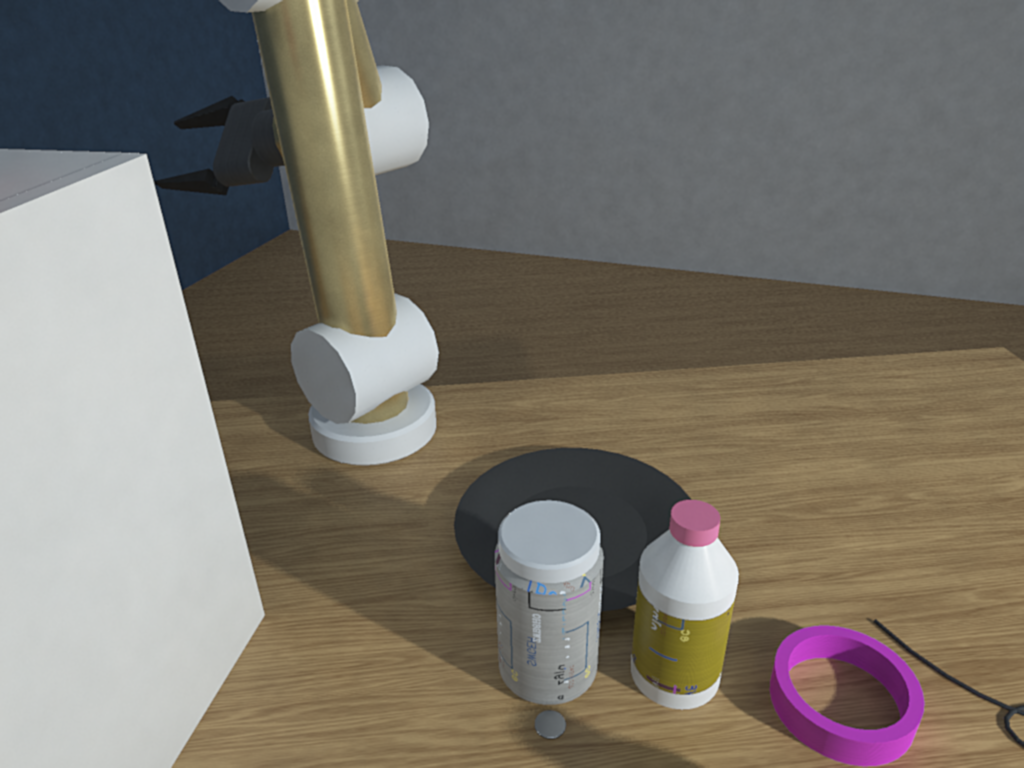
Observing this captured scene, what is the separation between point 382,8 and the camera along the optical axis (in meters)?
3.501

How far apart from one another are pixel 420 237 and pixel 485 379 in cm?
151.9

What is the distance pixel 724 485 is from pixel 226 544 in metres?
0.452

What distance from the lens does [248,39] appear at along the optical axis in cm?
371.4

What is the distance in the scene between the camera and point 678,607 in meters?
0.475

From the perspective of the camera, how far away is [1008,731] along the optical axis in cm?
50.0

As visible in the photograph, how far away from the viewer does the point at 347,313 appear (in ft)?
2.348

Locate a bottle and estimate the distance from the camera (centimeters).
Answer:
(683, 609), 47.4 centimeters

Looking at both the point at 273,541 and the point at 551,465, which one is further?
the point at 551,465

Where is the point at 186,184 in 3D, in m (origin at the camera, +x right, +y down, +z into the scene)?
(-0.359, -0.220, 0.836)

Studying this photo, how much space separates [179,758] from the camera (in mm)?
496

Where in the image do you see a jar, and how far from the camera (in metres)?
(548, 601), 0.470 metres

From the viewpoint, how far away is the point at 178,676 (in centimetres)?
49.1

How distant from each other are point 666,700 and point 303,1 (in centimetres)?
59.0

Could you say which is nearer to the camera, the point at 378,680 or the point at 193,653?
the point at 193,653

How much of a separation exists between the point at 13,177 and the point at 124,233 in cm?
5.5

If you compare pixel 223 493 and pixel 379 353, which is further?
pixel 379 353

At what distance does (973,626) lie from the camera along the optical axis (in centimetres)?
57.9

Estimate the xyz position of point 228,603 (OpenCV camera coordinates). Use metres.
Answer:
(-0.204, 0.158, 0.545)
